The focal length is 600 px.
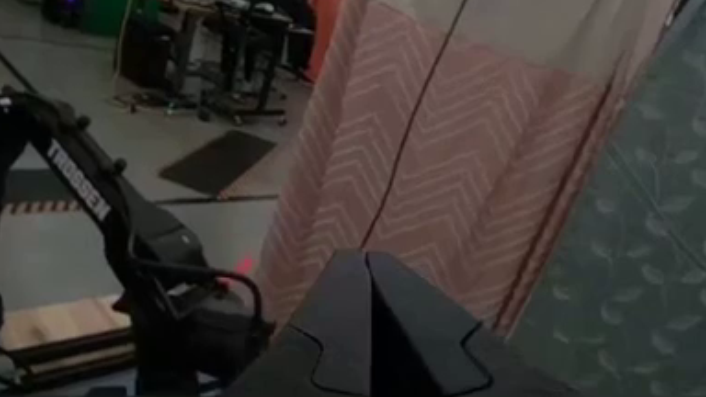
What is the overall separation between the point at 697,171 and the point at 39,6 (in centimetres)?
611.8

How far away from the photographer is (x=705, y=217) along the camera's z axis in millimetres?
1689

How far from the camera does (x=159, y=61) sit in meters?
4.838

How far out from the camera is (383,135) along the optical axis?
193.2 cm

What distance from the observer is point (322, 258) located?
2.100 metres

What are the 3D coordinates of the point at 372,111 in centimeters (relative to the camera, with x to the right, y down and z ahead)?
(5.8, -28.0, 192.5)

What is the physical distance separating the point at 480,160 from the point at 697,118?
1.922ft

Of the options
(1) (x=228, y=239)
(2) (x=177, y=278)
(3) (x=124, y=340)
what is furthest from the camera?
(1) (x=228, y=239)

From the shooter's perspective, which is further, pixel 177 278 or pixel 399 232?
pixel 399 232

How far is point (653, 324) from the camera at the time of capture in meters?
1.783

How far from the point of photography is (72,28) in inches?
221.75

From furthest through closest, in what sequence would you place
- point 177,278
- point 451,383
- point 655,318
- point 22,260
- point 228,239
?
point 228,239 → point 22,260 → point 655,318 → point 177,278 → point 451,383

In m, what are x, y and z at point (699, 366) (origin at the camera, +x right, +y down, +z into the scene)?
(0.938, 0.455, 1.725)

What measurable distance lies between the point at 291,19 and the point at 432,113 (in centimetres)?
320.8

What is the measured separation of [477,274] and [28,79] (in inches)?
144.72

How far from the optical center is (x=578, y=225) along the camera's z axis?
1875mm

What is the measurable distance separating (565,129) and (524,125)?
0.116m

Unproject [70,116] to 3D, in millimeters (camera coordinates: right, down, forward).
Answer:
(-285, -82, 583)

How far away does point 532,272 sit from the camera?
195.8 cm

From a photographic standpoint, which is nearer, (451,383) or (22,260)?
(451,383)

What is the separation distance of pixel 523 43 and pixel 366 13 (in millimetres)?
480

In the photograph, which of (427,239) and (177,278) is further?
(427,239)

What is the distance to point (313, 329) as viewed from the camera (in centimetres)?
7.3
